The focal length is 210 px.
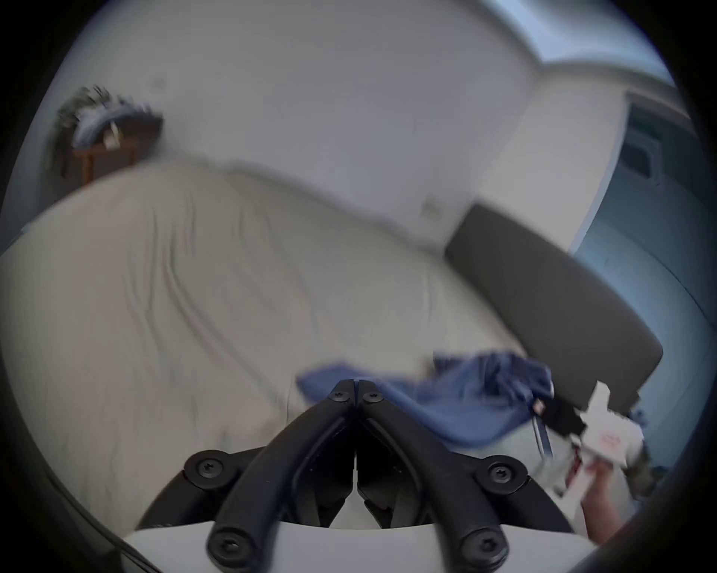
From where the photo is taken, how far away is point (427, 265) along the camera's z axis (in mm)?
1250

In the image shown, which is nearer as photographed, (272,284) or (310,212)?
(272,284)

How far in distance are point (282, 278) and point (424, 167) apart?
123.3cm

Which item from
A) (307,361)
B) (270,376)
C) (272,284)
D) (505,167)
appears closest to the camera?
(270,376)

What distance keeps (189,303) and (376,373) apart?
37.4cm

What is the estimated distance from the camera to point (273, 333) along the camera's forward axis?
1.162 feet

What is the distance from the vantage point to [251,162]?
106.7cm

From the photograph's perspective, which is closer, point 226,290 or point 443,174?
point 226,290

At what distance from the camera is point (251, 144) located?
998 millimetres

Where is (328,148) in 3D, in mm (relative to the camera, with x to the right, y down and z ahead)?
(-184, -840, 1097)

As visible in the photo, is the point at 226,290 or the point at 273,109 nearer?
the point at 226,290

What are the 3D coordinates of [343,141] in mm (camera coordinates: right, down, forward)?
(-92, -882, 1082)

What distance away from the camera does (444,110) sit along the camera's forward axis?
99.1 cm

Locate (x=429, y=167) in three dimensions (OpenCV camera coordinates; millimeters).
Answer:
(468, -804, 1224)

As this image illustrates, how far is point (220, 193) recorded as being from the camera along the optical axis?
714 mm

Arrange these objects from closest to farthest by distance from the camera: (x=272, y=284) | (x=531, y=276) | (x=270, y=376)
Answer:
(x=270, y=376) → (x=272, y=284) → (x=531, y=276)

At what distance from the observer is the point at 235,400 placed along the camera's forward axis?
0.230 metres

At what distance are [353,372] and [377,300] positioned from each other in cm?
29.1

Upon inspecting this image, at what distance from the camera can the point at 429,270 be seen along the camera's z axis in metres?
1.175

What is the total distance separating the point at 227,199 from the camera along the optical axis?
0.705 m

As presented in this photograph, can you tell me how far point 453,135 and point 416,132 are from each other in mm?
277

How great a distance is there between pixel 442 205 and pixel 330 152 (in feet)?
2.807

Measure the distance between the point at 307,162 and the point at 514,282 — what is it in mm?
1357
